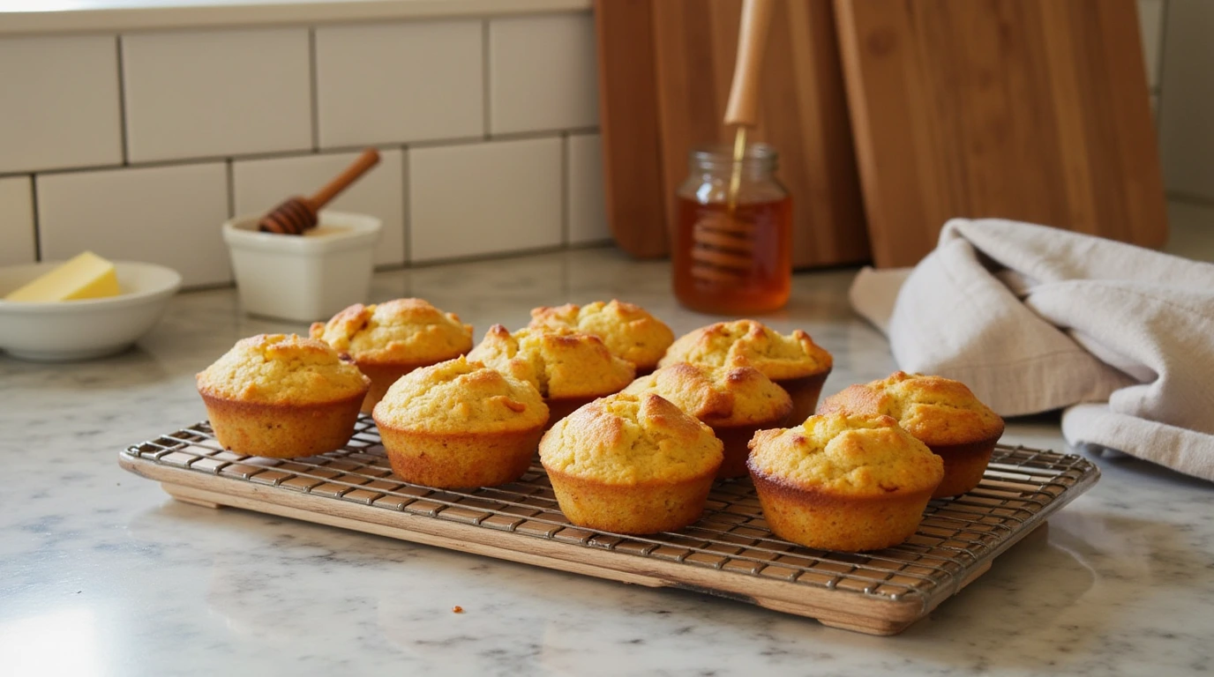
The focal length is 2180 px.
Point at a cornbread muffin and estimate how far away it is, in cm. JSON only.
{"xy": [844, 482], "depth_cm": 81.0}
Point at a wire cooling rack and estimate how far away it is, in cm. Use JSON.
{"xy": [645, 561], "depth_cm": 81.2}
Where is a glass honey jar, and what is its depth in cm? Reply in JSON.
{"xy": [732, 234], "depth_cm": 119.9}
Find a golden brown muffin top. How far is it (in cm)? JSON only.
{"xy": [846, 455], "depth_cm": 81.8}
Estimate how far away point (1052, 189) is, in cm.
131.2
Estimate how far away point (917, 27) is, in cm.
127.6
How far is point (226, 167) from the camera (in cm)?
122.6
